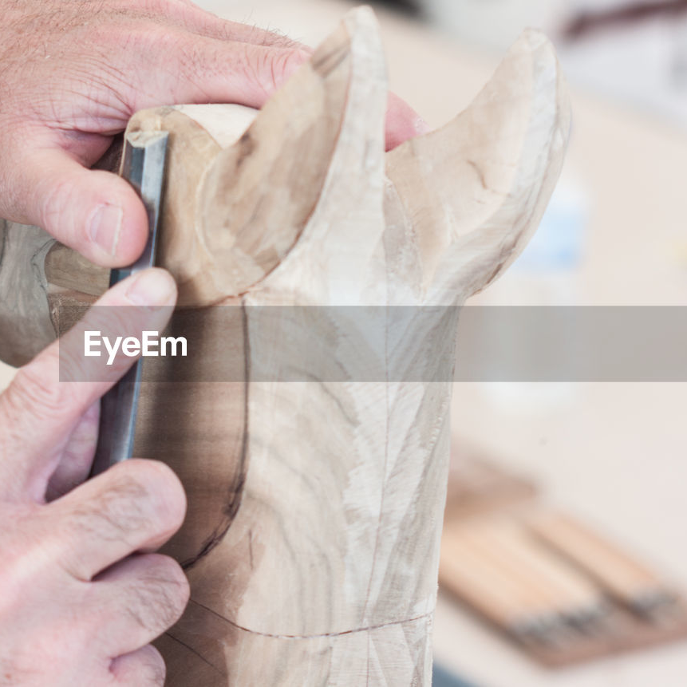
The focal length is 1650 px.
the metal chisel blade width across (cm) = 1.4
